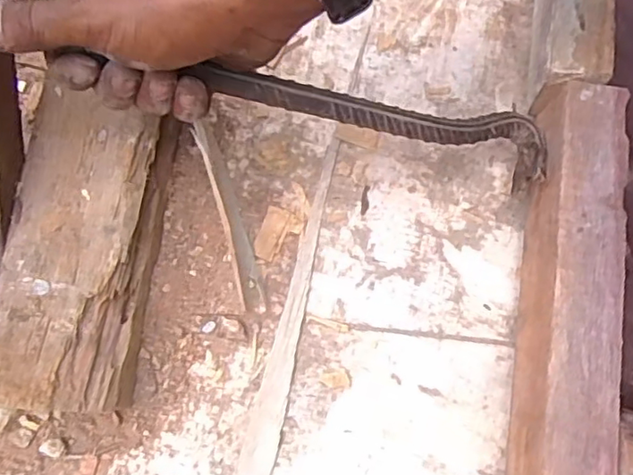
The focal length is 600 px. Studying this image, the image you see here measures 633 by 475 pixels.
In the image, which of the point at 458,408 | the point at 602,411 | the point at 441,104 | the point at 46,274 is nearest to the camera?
the point at 602,411

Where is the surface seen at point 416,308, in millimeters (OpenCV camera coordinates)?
(65, 47, 395)

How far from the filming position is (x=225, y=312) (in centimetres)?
39.0

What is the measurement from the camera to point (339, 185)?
16.21 inches

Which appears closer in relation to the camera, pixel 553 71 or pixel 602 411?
pixel 602 411

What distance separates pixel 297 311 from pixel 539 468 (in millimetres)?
167

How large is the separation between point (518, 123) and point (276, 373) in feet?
0.717

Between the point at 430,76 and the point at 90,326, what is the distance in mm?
283

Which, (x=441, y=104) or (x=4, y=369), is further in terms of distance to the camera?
(x=441, y=104)

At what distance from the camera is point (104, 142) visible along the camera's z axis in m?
0.356

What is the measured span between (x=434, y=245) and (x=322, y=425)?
0.452ft

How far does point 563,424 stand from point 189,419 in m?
0.216

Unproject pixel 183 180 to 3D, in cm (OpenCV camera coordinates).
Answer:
(-8.9, -3.8, 40.1)

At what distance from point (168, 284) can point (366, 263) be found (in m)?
0.129

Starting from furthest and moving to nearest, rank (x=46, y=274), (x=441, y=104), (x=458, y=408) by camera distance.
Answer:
(x=441, y=104) > (x=458, y=408) > (x=46, y=274)

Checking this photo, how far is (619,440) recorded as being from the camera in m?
0.306

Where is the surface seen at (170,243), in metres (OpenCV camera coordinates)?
(-0.095, 0.004, 0.389)

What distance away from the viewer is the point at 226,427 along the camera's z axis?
373mm

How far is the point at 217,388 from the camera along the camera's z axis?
378 mm

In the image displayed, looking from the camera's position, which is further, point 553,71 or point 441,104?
point 441,104

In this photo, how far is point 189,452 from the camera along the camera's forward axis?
369 mm

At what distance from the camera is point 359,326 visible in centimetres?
39.1

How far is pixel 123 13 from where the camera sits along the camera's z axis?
245 millimetres
